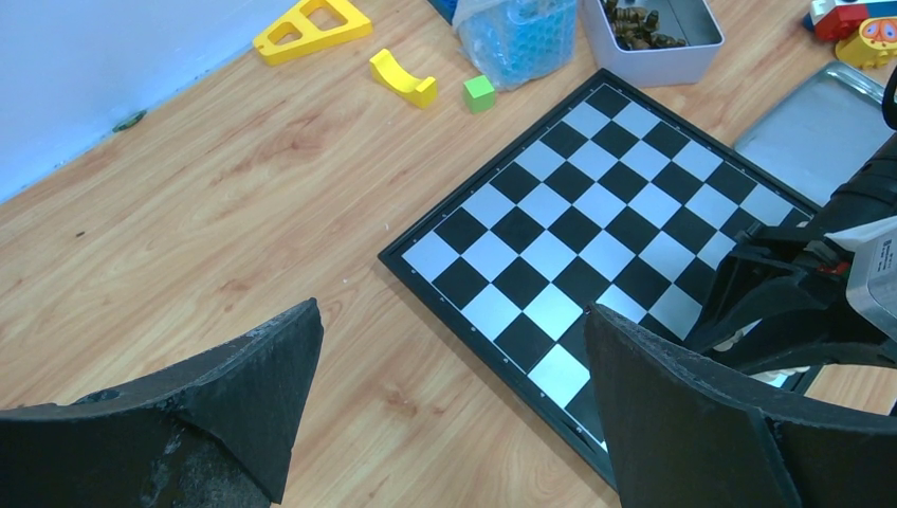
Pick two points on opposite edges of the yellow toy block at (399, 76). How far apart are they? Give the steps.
Actual size ≈ 8.2 cm
Endpoints: (370, 59), (434, 97)
Apparent size = sqrt((434 - 370)^2 + (97 - 59)^2) = 74 px
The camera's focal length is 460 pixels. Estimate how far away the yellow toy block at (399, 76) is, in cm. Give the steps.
Depth = focal length * actual size / apparent size = 460 * 8.2 / 74 = 51.0 cm
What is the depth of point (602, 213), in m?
0.409
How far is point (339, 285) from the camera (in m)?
0.406
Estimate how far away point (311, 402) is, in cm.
36.3
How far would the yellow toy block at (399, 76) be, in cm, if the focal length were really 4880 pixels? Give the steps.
Depth = focal length * actual size / apparent size = 4880 * 8.2 / 74 = 540.8 cm
